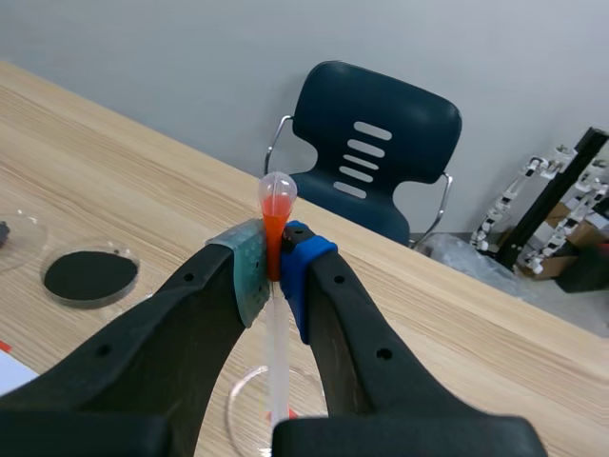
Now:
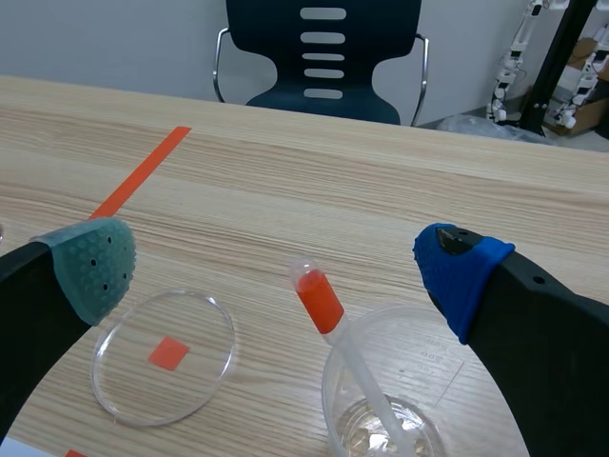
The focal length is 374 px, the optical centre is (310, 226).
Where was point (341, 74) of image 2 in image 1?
[370, 179]
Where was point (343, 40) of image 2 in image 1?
[382, 155]
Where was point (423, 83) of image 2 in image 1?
[440, 212]
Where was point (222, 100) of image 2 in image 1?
[266, 171]
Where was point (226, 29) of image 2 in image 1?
[290, 117]
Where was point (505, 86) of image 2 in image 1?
[492, 222]
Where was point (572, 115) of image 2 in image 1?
[540, 263]
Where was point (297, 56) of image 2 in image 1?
[338, 154]
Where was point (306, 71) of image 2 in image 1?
[342, 168]
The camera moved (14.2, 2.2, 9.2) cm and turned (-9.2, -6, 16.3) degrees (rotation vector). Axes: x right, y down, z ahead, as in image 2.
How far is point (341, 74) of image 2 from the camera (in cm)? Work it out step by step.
Match in image 1: (370, 179)
Lens distortion: small
Without the rotation = (370, 179) rotated by (9.2, 6, -16.3) degrees = (388, 93)
Shift in x = 388 - 341 = 47 px
Pixels from centre = 388 - 310 = 78 px
Depth = (focal length * move right - pixels from centre * move ahead) / shift = (374 * 14.2 - 78 * 9.2) / 47 = (5310.8 - 717.6) / 47 = 4593.2 / 47 = 97.7 cm
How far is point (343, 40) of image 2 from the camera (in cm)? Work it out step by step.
Match in image 1: (382, 155)
Lens distortion: small
Without the rotation = (382, 155) rotated by (9.2, 6, -16.3) degrees = (394, 64)
Shift in x = 394 - 343 = 51 px
Pixels from centre = 394 - 310 = 84 px
Depth = (focal length * move right - pixels from centre * move ahead) / shift = (374 * 14.2 - 84 * 9.2) / 51 = (5310.8 - 772.8) / 51 = 4538 / 51 = 89.0 cm
